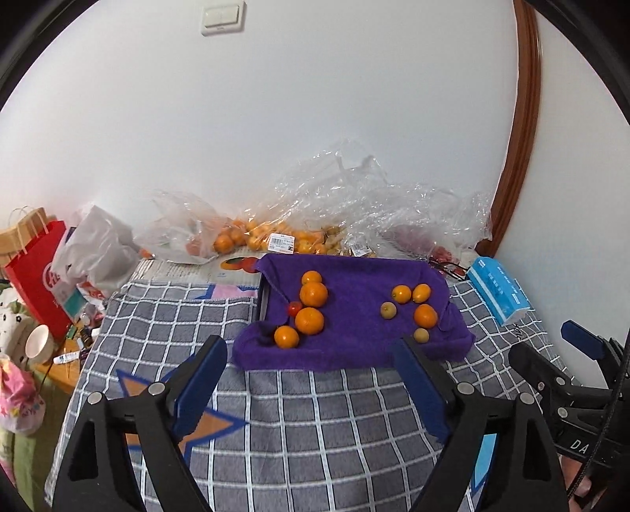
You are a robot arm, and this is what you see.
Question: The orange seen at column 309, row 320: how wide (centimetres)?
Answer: About 4.0 cm across.

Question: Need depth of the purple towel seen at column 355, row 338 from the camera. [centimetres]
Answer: That's 34.6 cm.

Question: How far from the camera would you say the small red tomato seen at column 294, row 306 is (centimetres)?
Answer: Close to 35.9 cm.

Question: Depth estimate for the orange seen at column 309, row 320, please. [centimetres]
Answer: 33.2 cm.

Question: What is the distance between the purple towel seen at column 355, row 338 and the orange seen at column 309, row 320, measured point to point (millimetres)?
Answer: About 75 mm apart.

